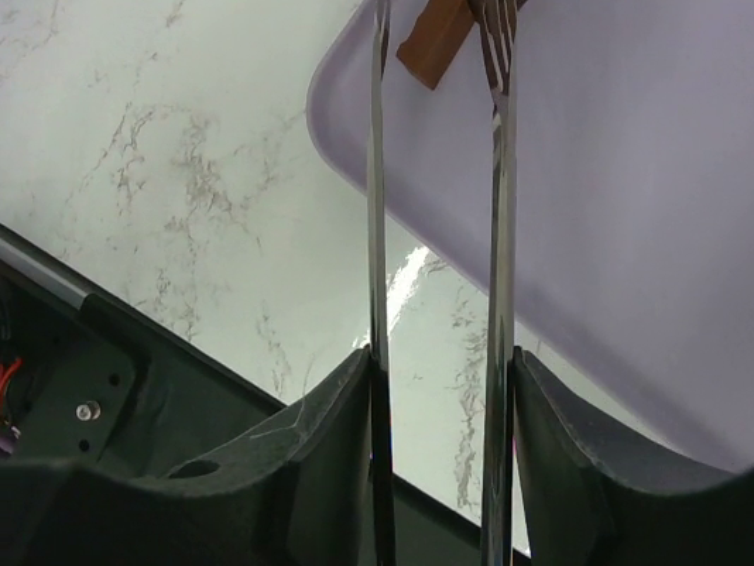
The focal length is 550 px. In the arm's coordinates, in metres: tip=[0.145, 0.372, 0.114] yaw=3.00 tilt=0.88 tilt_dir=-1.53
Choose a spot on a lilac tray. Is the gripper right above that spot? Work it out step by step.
Lilac tray: at (710, 95)
Going straight down, the gripper lands at: (493, 331)
Gap right in the image ≈ 0.091 m
Gap up in the image ≈ 0.097 m
Image right, in the arm's axes = (cos(yaw), sin(yaw)) = (cos(3.00), sin(3.00)) = (-0.990, 0.141)
Image up, in the arm's axes = (-sin(yaw), cos(yaw)) = (-0.141, -0.990)
Move = gap right * image right + gap up * image up = 0.091 * (-0.990, 0.141) + 0.097 * (-0.141, -0.990) = (-0.104, -0.083) m
New position = tip + move = (0.145, 0.372) + (-0.104, -0.083) = (0.041, 0.289) m
Distance to move = sqrt((-0.104)^2 + (-0.083)^2) = 0.133 m
Lined up (within 0.02 m)? 0.133 >= 0.02, so no
